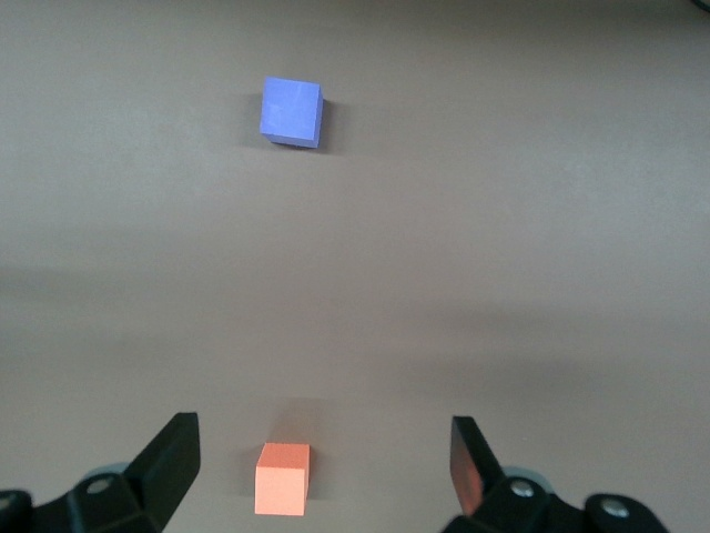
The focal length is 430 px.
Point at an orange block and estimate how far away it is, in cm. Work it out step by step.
Location: (282, 465)
Opposite edges: (255, 478), (307, 480)
Size in the image = √((307 − 255)² + (480 − 478)²) = 52 px
Real size ≈ 6.4 cm
Depth = focal length × real size ÷ size in the image = 430 × 6.4 ÷ 52 = 52.9 cm
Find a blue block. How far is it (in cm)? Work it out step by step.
Location: (292, 108)
Opposite edges: (262, 109), (321, 115)
Size in the image = √((321 − 262)² + (115 − 109)²) = 59 px
Real size ≈ 6.4 cm
Depth = focal length × real size ÷ size in the image = 430 × 6.4 ÷ 59 = 46.6 cm
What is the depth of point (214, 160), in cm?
52.8
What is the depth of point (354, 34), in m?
0.513
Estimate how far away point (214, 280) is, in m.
0.548
